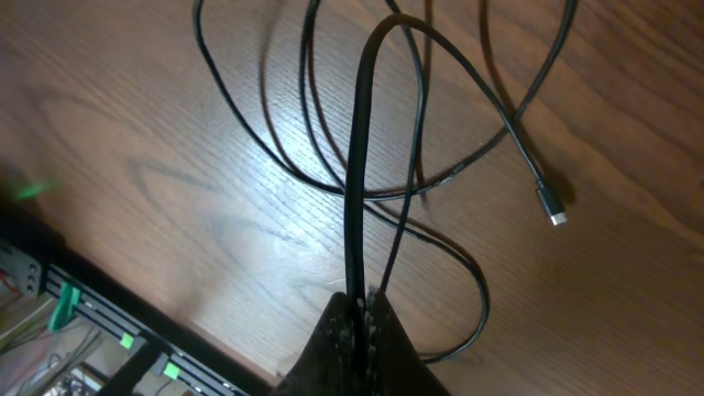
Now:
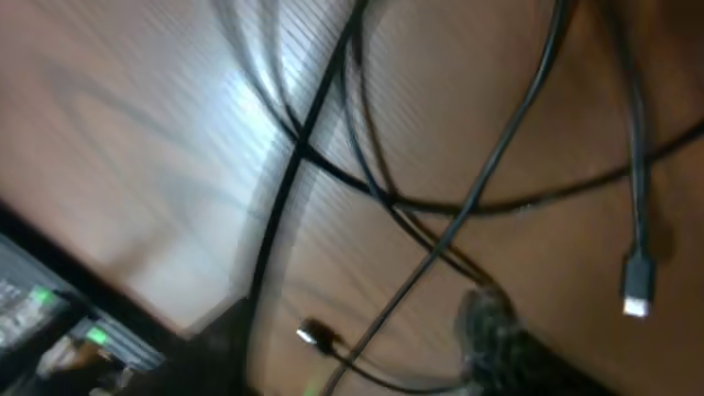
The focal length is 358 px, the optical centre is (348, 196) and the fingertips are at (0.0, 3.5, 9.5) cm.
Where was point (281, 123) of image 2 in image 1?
[277, 161]
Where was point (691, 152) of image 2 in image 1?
[536, 103]
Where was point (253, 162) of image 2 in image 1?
[266, 193]
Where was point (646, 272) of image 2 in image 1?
[550, 197]
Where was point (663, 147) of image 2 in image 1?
[519, 108]
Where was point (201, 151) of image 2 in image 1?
[231, 193]
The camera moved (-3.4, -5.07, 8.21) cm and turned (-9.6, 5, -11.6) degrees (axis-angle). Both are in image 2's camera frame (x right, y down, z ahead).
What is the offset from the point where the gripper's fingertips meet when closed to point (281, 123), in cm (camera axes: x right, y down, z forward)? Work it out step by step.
Same point in image 1: (277, 161)
Lens distortion: small
Without the rotation = (277, 161) rotated by (9.6, -5, 11.6) degrees = (256, 80)
Parallax in y = 80 − 123 = -43 px
Pixels from centre = 80 − 196 = -116 px
Depth = (focal length × move down − pixels from centre × move ahead) ÷ parallax = (358 × (-5.07) − (-116) × 8.21) ÷ (-43) = (-1815.06 − (-952.36)) ÷ (-43) = -862.7 ÷ (-43) = 20.1 cm
Right of the camera = (x − centre x) × depth ÷ focal length = (281 − 348) × 20.1 ÷ 358 = -3.8 cm
Down from the camera = (y − centre y) × depth ÷ focal length = (123 − 196) × 20.1 ÷ 358 = -4.1 cm
From the fingertips = (right, down, depth) − fingertips = (-3.8, -4.1, 20.1) − (0.0, 3.5, 9.5) = (-3.8, -7.6, 10.6) cm
Would closing now pinch that exact spot? no
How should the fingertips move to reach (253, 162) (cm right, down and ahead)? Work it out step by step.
Same point in image 1: (266, 193)
Lens distortion: small
Without the rotation = (266, 193) rotated by (9.6, -5, 11.6) degrees = (239, 111)
Parallax in y = 111 − 162 = -51 px
Pixels from centre = 111 − 196 = -85 px
Depth = (focal length × move down − pixels from centre × move ahead) ÷ parallax = (358 × (-5.07) − (-85) × 8.21) ÷ (-51) = (-1815.06 − (-697.85)) ÷ (-51) = -1117.21 ÷ (-51) = 21.9 cm
Right of the camera = (x − centre x) × depth ÷ focal length = (253 − 348) × 21.9 ÷ 358 = -5.8 cm
Down from the camera = (y − centre y) × depth ÷ focal length = (162 − 196) × 21.9 ÷ 358 = -2.1 cm
From the fingertips = (right, down, depth) − fingertips = (-5.8, -2.1, 21.9) − (0.0, 3.5, 9.5) = (-5.8, -5.6, 12.4) cm
Would closing now pinch that exact spot? no
